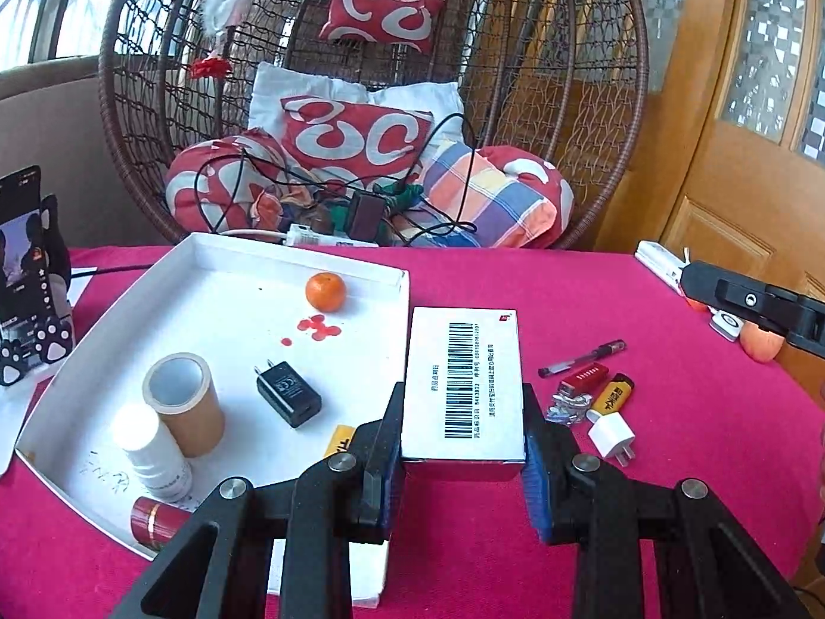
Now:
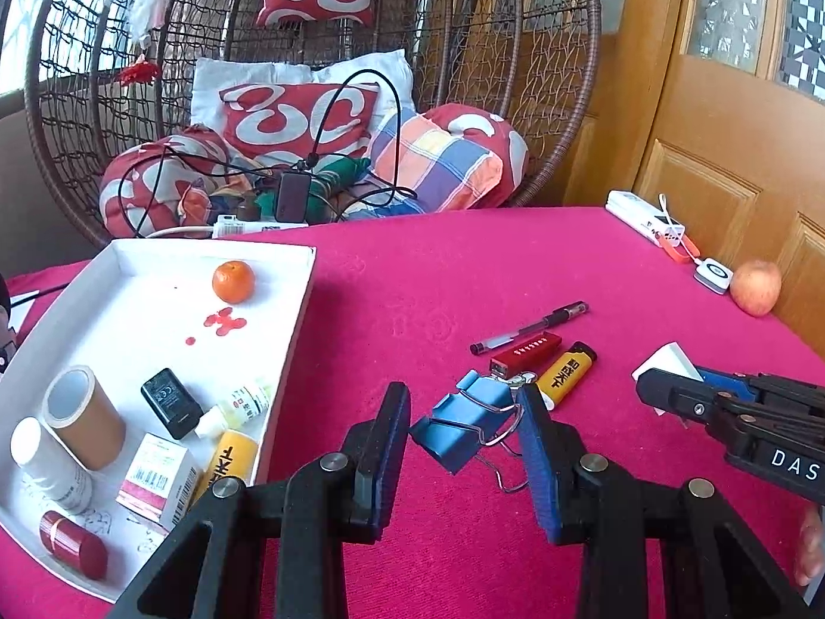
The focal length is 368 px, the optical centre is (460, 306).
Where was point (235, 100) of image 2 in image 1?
[297, 110]
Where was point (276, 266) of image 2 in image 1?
[365, 283]
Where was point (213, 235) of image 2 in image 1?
[286, 242]
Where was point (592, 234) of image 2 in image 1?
[625, 279]
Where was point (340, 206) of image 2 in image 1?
[396, 229]
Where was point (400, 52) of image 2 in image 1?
[454, 85]
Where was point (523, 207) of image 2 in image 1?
[571, 251]
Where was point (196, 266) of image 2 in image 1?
[284, 271]
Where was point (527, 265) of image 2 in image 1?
[574, 304]
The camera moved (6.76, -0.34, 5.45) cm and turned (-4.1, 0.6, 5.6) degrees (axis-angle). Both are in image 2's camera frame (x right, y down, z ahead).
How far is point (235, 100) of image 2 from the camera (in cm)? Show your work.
Same point in image 1: (297, 110)
Lens distortion: too large to triangulate
Estimated depth ≈ 59.2 cm
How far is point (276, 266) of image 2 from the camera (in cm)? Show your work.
Same point in image 1: (365, 283)
Lens distortion: too large to triangulate
Estimated depth ≈ 30.9 cm
